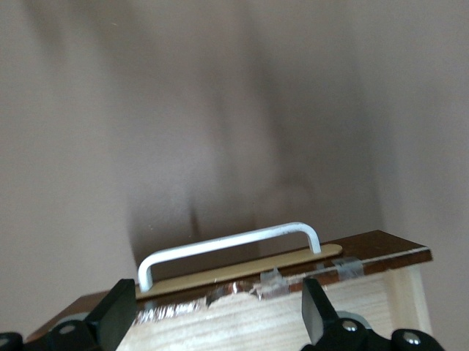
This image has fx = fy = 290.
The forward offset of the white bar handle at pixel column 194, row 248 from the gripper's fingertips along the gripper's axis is 108 mm.
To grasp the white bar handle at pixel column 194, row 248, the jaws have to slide left.
